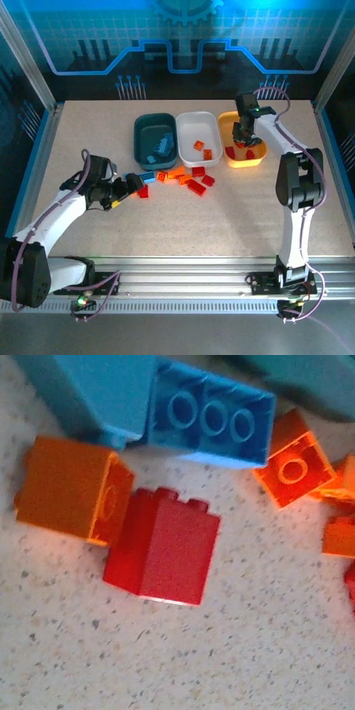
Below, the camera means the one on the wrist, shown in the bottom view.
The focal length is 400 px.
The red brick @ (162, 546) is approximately 3.9 centimetres in width.
